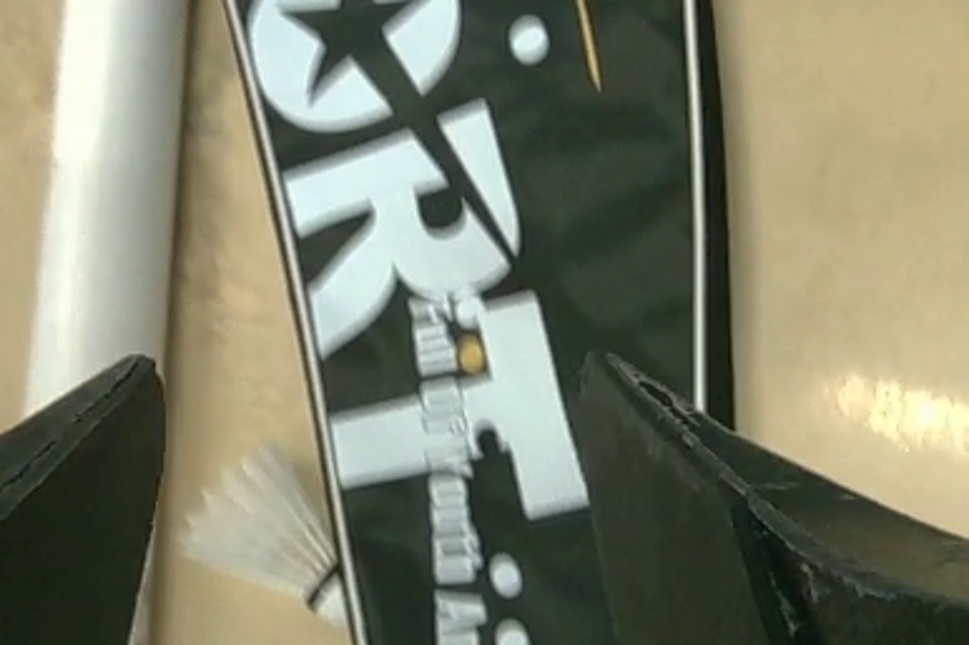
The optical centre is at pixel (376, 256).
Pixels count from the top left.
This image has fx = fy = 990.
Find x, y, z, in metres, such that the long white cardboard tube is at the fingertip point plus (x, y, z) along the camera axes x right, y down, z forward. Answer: (-0.126, -0.139, 0.349)
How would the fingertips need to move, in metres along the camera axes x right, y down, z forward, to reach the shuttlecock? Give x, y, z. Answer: (-0.047, 0.095, 0.257)
